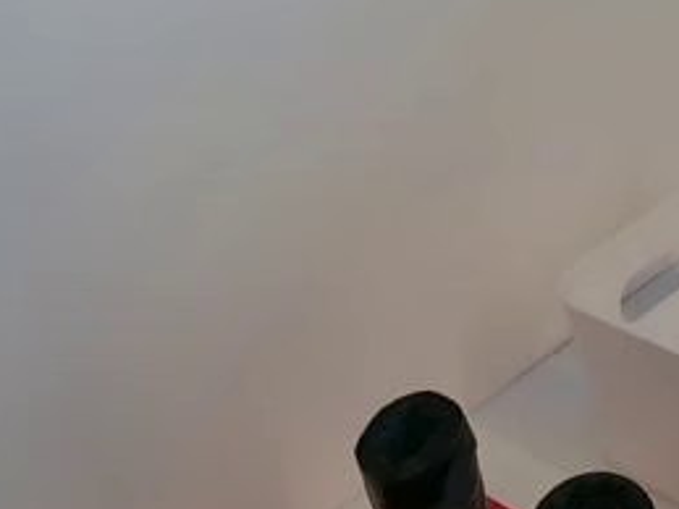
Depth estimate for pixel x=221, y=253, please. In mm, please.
490 mm
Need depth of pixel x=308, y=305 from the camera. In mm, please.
528 mm
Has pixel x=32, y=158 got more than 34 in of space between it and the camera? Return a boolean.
false
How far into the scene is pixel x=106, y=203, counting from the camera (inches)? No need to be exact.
18 in
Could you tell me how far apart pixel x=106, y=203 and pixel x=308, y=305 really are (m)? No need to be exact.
0.12 m
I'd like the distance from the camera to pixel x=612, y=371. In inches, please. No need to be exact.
20 in
